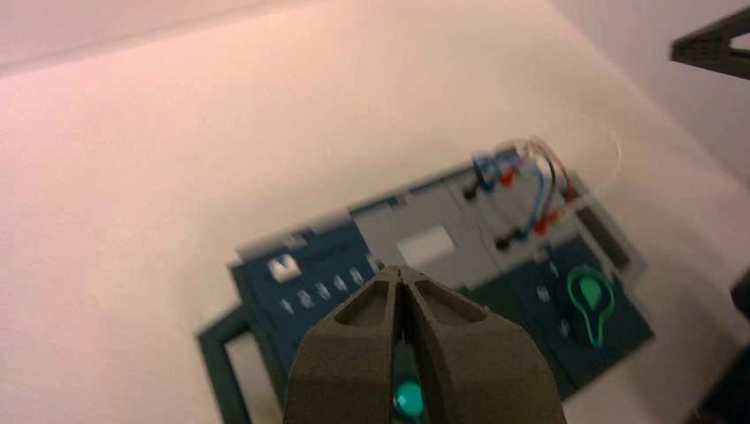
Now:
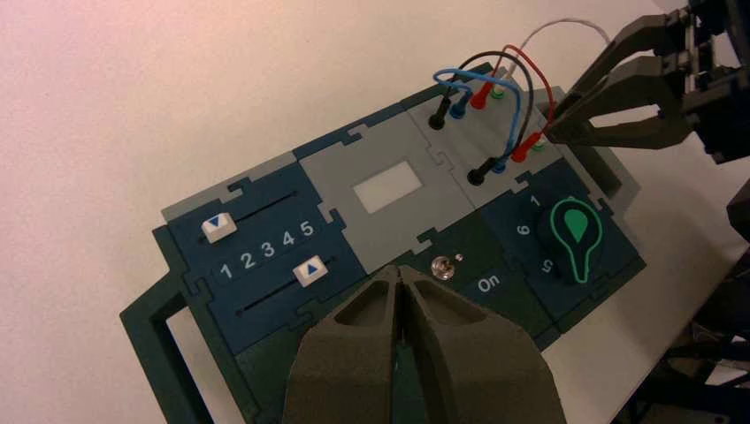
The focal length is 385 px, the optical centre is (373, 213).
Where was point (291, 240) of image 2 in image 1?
[344, 287]
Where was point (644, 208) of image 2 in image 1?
[654, 286]
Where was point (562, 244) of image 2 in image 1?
[578, 309]
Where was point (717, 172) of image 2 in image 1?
[723, 258]
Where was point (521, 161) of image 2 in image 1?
[541, 233]
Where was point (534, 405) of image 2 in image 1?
on the gripper
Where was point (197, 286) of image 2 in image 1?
[262, 317]
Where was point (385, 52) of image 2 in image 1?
[423, 131]
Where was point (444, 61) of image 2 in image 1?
[474, 142]
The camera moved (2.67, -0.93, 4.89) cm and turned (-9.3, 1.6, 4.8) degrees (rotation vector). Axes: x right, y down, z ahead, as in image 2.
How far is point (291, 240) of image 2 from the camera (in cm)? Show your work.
Match in image 1: (344, 287)
Lens distortion: small
With the camera's turn undone = (344, 287) rotated by (9.3, -1.6, -4.8) degrees = (337, 226)
Shift in x = 337 - 291 = 46 px
Pixels from centre = 337 - 373 = -36 px
Depth = (focal length * move right - pixels from centre * move ahead) / shift = (385 * 2.67 - (-36) * 4.89) / 46 = (1027.95 - (-176.04)) / 46 = 1203.99 / 46 = 26.2 cm
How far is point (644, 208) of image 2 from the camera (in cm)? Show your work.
Match in image 1: (654, 286)
Lens distortion: small
With the camera's turn undone = (654, 286) rotated by (9.3, -1.6, -4.8) degrees = (637, 199)
Shift in y = 199 - 208 = -9 px, too small to triangulate
Depth by eye: about 42.7 cm
